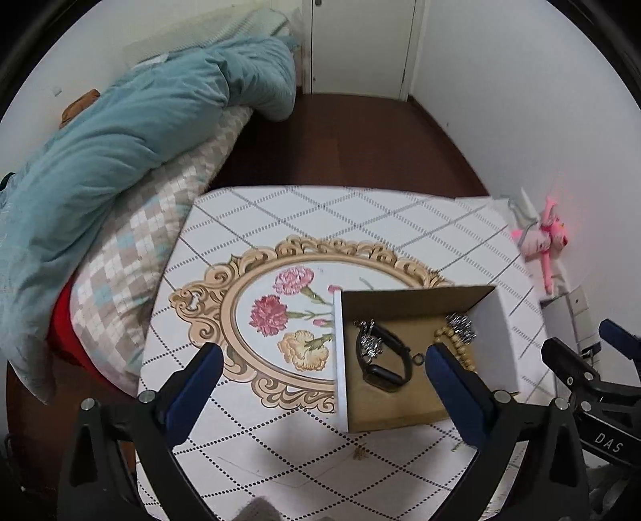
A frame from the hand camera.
### Is pixel (273, 471) more in the foreground than pixel (216, 328)? Answer yes or no.
yes

### Estimate the distance between the camera and pixel (184, 169). Give it in cm. Reply in plain English.
The distance between the lens and pixel (184, 169) is 39.2 centimeters.

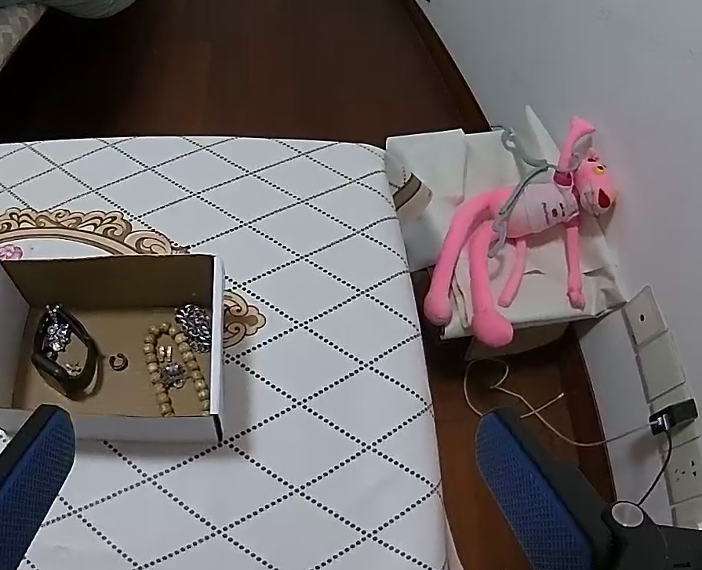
### Is pixel (565, 284) more in the foreground than pixel (245, 98)? Answer yes or no.
yes

### Estimate the distance between the camera and pixel (545, 139). Give it in cm. Reply in plain English.
The distance between the lens and pixel (545, 139) is 86.1 centimeters.

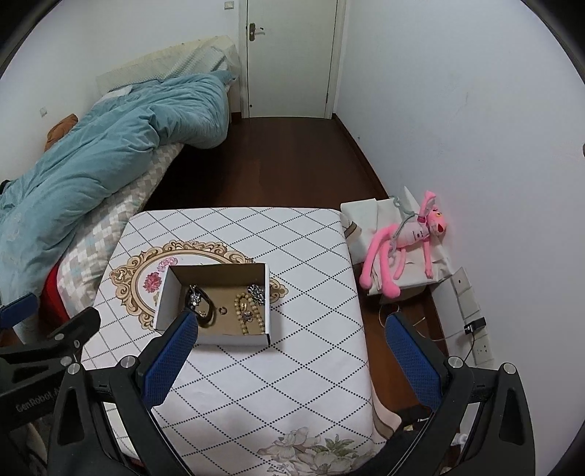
### Is pixel (236, 414) more in the foreground than pixel (434, 114)? Answer yes or no.
yes

### Estimate the distance between the camera and pixel (257, 255). Give it in cm. Reply in plain English.
The distance between the lens and pixel (257, 255) is 45.9 centimeters.

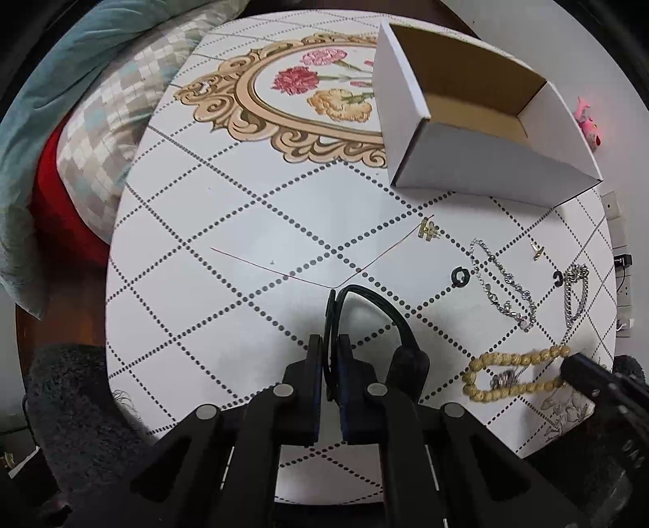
### Is pixel (158, 212) more in the foreground than pixel (456, 412)? Answer yes or no.
no

### Estimate the distance between the camera and pixel (398, 431). Give it in cm. Reply in plain English.
The distance between the lens and pixel (398, 431) is 5.8 centimeters.

